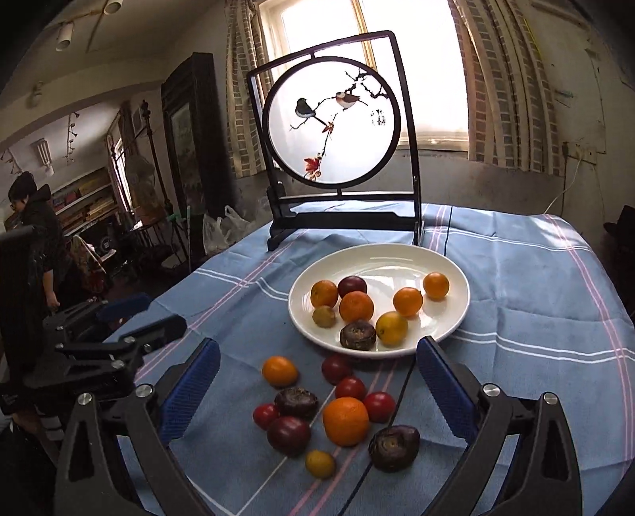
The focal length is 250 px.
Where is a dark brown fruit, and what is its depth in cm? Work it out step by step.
Position in the image: (358, 335)
Endpoints: (339, 335), (376, 335)
Apparent size = 376 − 339 = 37 px
True size ≈ 4.2 cm
Depth = focal length × true size ÷ apparent size = 250 × 4.2 ÷ 37 = 28.4 cm
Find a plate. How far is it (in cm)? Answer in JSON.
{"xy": [389, 267], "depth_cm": 40.4}
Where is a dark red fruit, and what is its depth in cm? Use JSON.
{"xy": [336, 368], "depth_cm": 23.8}
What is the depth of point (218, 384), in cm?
25.8
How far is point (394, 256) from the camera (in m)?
0.414
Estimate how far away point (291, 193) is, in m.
1.435
